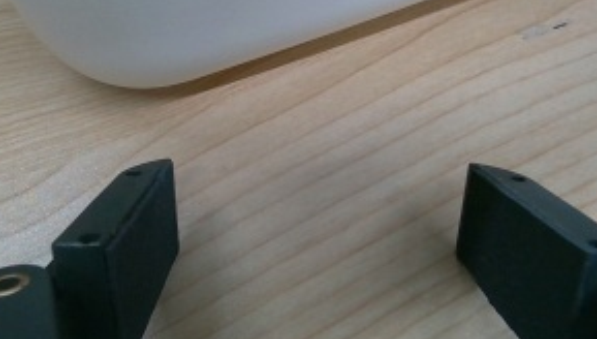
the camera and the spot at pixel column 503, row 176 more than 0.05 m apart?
Yes.
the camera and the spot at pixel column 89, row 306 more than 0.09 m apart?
No.
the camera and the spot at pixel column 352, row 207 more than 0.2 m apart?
No.
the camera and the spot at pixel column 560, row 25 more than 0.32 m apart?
No.
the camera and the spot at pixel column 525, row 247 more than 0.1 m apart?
No.
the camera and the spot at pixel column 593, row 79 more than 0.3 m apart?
No.
